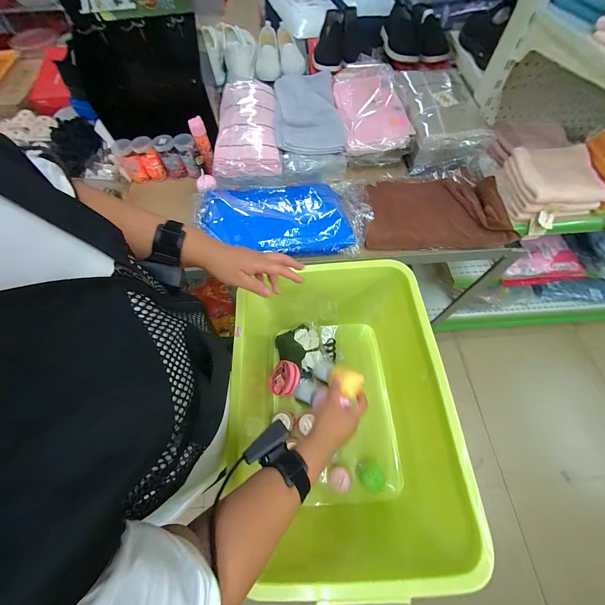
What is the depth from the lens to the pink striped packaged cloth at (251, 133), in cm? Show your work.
Edges: (244, 81), (248, 185)
Actual size across the line of sight: about 29.5 cm
Apparent size = sqrt((248 - 244)^2 + (185 - 81)^2) = 104 px
Focal length: about 260 px
Depth = focal length * actual size / apparent size = 260 * 29.5 / 104 = 73.8 cm
